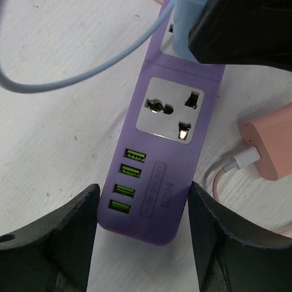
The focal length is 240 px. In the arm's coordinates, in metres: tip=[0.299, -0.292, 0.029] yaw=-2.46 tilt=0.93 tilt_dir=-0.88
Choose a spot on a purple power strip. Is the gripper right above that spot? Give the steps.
Purple power strip: at (164, 153)
Going straight down, the gripper lands at: (145, 187)
Gap right in the picture ~ 0.011 m
Gap up in the picture ~ 0.020 m
Picture right, in the arm's axes = (cos(yaw), sin(yaw)) = (cos(-2.46), sin(-2.46)) = (-0.777, -0.630)
Picture up, in the arm's axes = (-sin(yaw), cos(yaw)) = (0.630, -0.777)
Move = gap right * picture right + gap up * picture up = 0.011 * (-0.777, -0.630) + 0.020 * (0.630, -0.777) = (0.004, -0.022) m
New position = tip + move = (0.299, -0.292) + (0.004, -0.022) = (0.303, -0.314) m
Length of the move = sqrt(0.004**2 + (-0.022)**2) = 0.022 m
Lined up (within 0.02 m)? 0.022 >= 0.02, so no
